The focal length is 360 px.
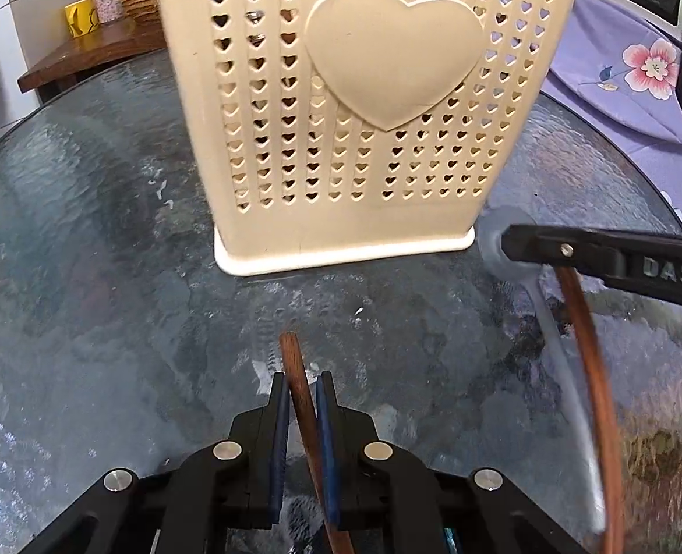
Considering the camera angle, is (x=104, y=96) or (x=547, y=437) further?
(x=104, y=96)

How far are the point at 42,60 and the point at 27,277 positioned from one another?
0.782 meters

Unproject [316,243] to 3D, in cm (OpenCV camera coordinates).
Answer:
(-1.1, -1.5, 15.8)

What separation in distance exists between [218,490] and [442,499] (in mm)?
48

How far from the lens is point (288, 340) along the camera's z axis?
0.139 metres

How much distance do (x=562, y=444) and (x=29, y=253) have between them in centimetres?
30.4

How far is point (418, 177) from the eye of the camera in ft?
0.452

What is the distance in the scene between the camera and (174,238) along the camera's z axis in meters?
0.172

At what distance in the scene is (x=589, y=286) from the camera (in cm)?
18.2

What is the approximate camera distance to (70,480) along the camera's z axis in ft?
0.302

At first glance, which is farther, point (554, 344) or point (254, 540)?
point (554, 344)

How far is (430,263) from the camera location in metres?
0.177

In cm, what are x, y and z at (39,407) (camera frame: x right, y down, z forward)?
(-13.1, 5.7, 10.7)

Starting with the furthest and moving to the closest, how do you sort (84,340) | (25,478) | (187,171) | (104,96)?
(104,96), (187,171), (84,340), (25,478)

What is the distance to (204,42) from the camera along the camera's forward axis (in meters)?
0.076

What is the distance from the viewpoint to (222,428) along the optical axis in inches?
4.65

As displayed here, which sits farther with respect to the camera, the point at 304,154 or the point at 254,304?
the point at 254,304

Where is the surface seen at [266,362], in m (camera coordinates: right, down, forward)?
(-0.029, 0.034, 0.137)

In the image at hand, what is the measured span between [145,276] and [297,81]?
11.9 cm

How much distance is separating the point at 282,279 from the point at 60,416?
4.73 inches

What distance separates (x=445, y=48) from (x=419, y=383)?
12.2 cm

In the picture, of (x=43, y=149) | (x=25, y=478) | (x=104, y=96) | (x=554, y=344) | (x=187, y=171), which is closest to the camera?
(x=25, y=478)

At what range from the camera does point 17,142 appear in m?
0.241
